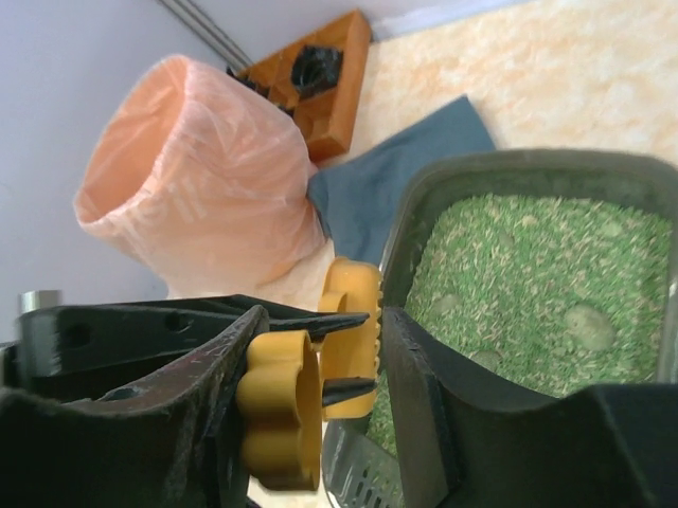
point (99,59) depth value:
28.0 inches
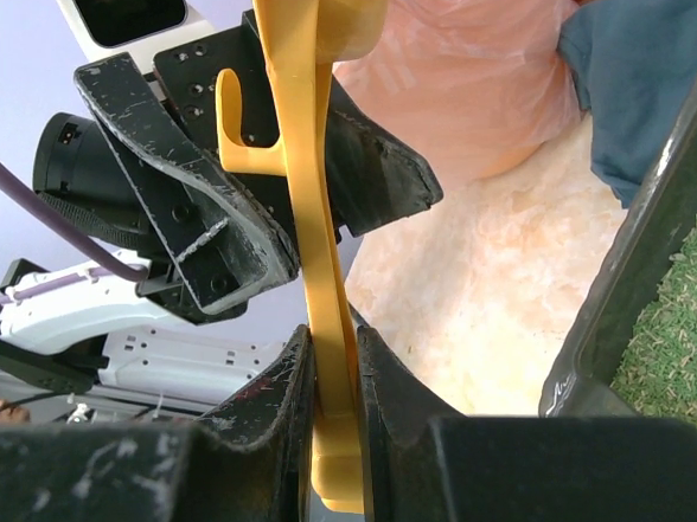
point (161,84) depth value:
7.1 inches
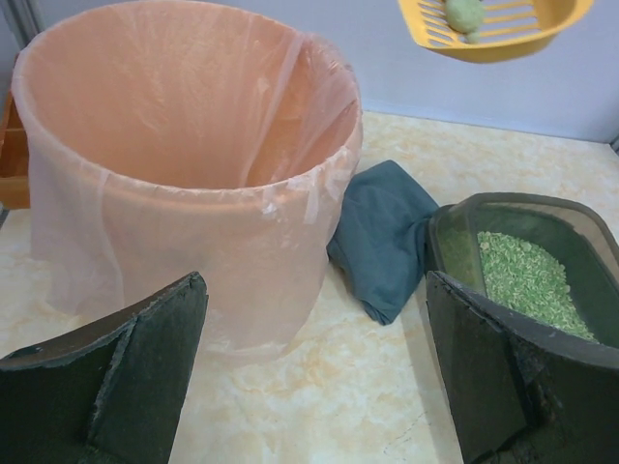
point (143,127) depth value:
14.1 inches
